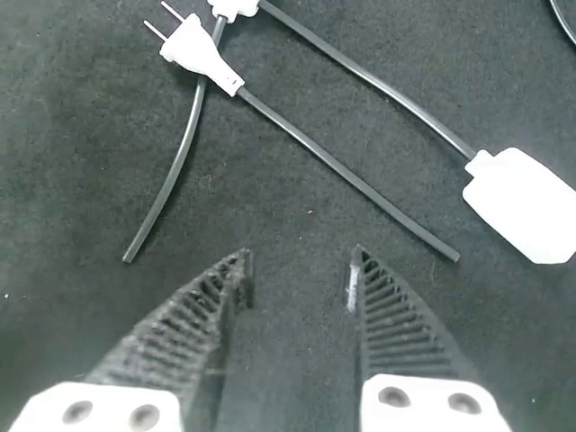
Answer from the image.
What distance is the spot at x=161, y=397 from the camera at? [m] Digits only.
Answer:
0.075
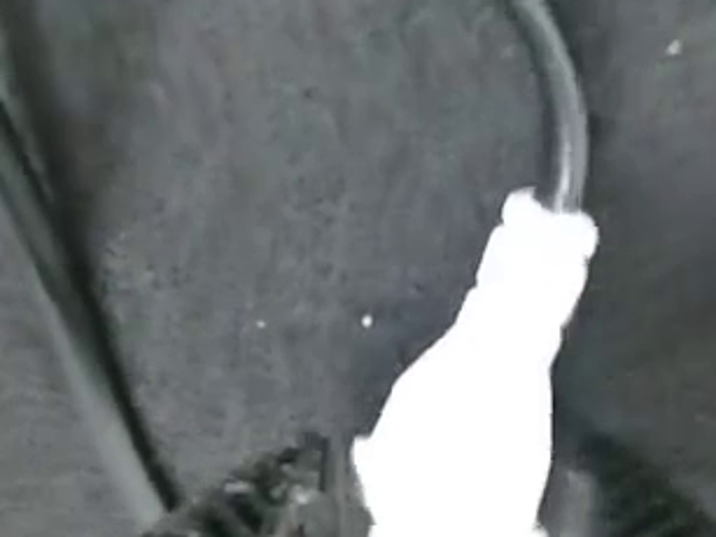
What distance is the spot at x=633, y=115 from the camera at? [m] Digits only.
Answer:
0.101
